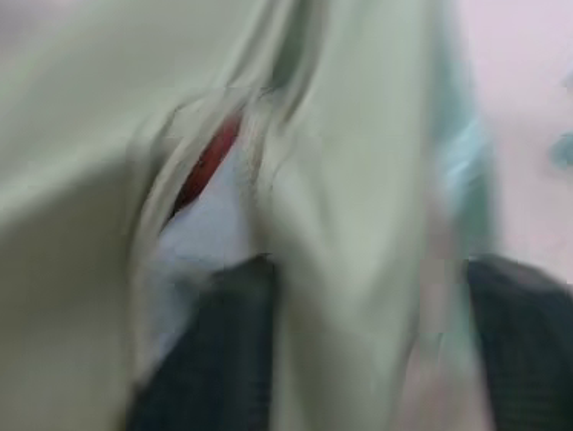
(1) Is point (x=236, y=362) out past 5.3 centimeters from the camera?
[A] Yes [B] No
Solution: [A] Yes
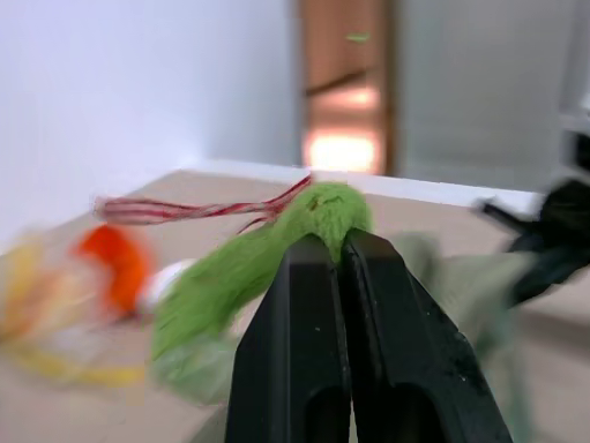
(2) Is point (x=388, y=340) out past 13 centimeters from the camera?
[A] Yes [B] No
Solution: [B] No
